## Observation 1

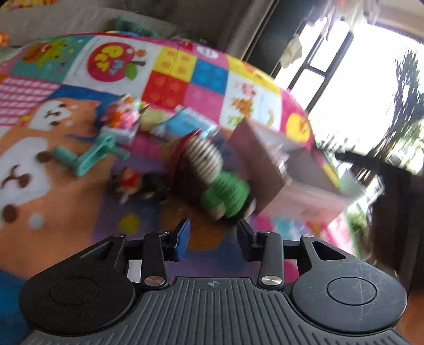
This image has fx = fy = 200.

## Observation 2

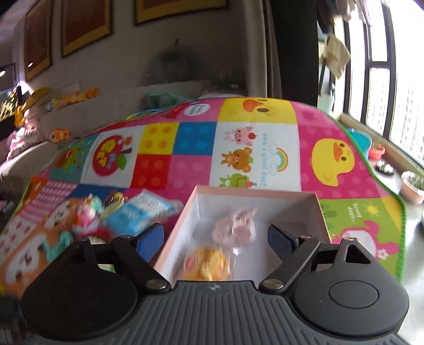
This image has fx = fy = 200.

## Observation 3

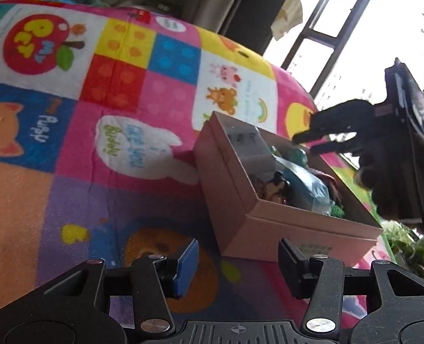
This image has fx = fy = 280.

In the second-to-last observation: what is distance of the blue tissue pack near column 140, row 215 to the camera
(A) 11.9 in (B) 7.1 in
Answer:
(A)
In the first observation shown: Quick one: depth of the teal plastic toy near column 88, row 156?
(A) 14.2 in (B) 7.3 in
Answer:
(B)
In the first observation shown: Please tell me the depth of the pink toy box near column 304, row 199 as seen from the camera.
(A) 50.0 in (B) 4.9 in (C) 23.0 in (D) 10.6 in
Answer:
(D)
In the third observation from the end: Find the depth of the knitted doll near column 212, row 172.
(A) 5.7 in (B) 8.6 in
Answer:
(B)
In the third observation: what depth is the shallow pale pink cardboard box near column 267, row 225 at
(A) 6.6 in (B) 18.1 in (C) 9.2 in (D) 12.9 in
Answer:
(C)
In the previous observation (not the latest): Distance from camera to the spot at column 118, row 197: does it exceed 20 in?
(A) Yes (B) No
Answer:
(B)
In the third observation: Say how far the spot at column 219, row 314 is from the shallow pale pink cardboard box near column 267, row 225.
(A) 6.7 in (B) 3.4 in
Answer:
(B)
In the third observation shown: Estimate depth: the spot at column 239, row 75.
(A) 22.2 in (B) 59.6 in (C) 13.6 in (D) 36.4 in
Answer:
(A)
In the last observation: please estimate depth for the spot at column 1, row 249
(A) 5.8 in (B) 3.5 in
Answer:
(A)
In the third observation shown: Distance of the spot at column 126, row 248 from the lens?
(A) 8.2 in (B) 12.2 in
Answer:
(A)
